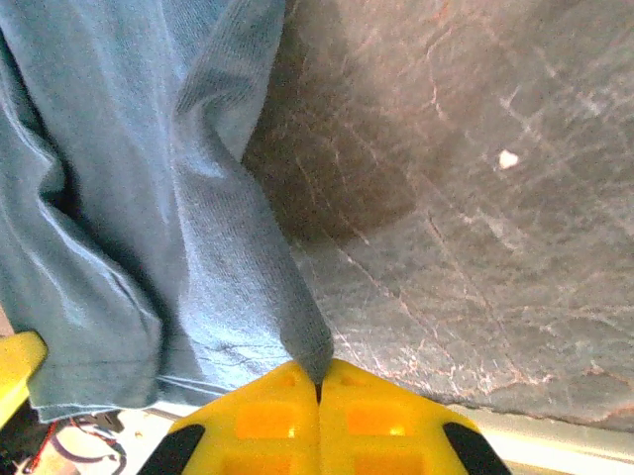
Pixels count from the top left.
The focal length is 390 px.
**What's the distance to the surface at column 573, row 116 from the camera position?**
Its depth is about 7.0 centimetres.

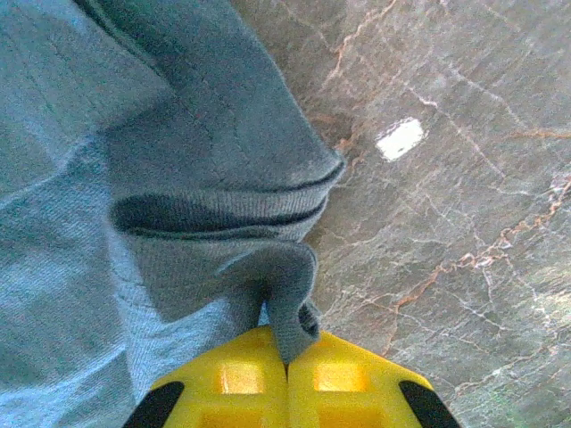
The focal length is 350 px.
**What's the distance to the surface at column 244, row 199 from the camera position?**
Its depth is about 6.9 centimetres.

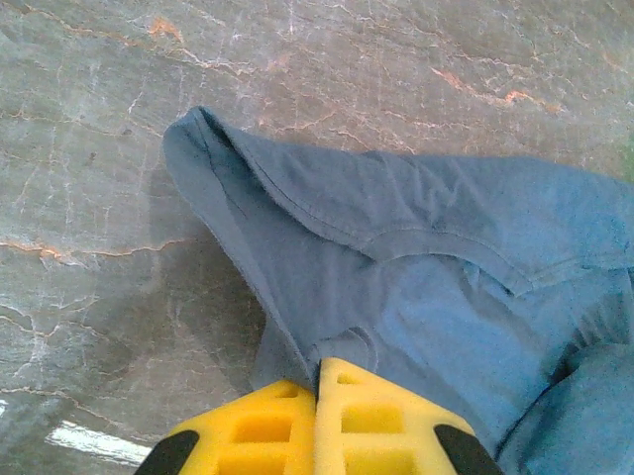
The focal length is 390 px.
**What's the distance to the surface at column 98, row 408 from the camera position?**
Its depth is about 21.1 centimetres.

